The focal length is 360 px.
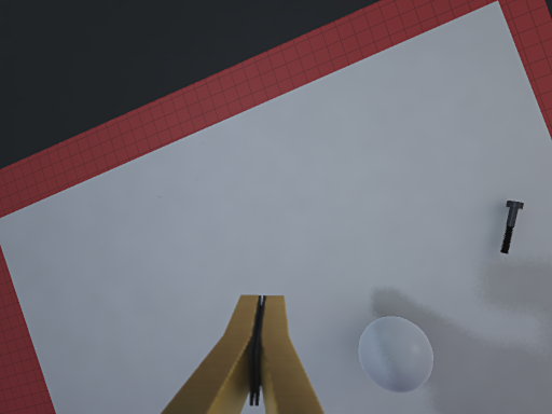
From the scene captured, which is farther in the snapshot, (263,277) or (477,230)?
(263,277)

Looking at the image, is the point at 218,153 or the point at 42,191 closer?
the point at 218,153

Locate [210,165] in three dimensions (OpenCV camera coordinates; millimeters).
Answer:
(-63, -40, 343)

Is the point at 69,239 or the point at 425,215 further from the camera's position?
the point at 69,239

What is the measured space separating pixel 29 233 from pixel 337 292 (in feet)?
1.108

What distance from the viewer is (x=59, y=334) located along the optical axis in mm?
389

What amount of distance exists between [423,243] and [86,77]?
3.877ft

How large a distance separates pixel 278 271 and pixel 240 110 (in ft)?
0.507

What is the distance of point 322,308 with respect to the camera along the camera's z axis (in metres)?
0.325

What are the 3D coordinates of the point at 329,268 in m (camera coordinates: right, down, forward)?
(0.048, 0.056, 0.322)

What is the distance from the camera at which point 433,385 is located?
30.8cm

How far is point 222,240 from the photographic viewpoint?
0.343 m

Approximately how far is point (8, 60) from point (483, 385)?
152.9cm

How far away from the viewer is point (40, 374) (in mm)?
397

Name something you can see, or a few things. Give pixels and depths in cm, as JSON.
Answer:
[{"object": "ball", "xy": [396, 355], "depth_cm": 26.0}, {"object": "bolt", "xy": [510, 223], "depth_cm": 28.2}]

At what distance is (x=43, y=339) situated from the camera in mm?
394

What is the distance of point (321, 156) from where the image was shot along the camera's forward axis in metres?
0.320

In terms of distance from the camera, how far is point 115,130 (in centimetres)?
36.3
